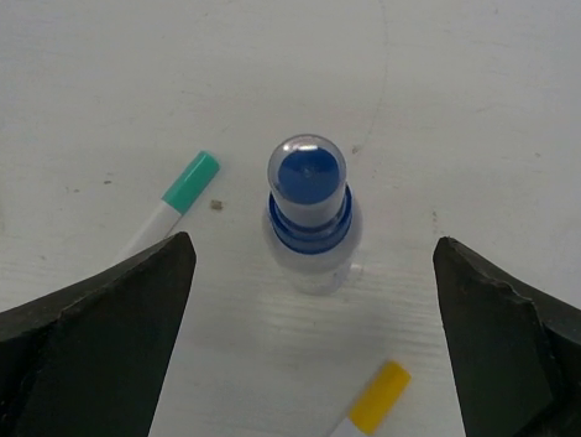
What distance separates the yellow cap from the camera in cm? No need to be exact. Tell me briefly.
Roughly 20cm from the viewpoint.
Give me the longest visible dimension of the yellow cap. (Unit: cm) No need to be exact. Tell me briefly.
Probably 3cm.
